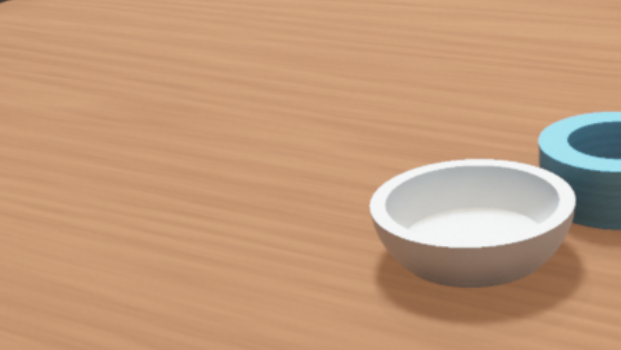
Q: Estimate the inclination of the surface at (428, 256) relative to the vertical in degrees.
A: 13
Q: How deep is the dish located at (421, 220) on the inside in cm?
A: 1.2
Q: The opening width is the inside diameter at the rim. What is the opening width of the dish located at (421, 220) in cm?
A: 5.0
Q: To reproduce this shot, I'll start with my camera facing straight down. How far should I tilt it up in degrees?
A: 67
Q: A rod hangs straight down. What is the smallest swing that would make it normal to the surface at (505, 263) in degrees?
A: 70
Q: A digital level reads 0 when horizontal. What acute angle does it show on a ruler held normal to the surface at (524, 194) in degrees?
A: 21
